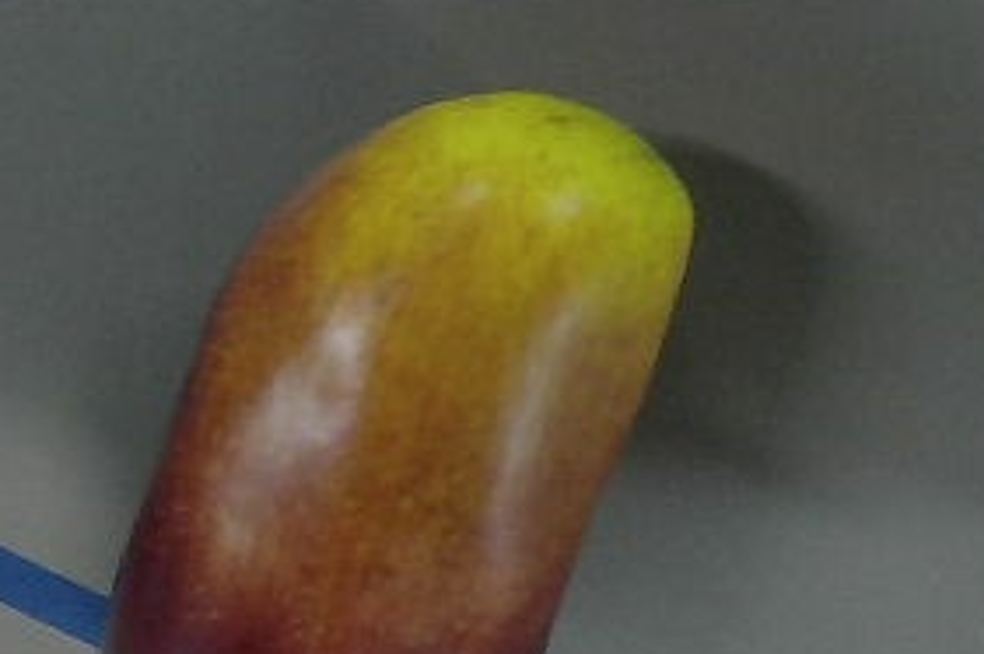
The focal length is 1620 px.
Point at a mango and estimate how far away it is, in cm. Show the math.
Position in the image: (428, 351)
Edge pixels: (186, 383), (584, 538)
Size in the image = sqrt((584 - 186)^2 + (538 - 383)^2) = 427 px
Real size ≈ 5.9 cm
Depth = focal length * real size / size in the image = 1620 * 5.9 / 427 = 22.4 cm
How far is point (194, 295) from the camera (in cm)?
26.7
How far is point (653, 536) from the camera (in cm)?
26.5
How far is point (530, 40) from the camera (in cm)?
25.2
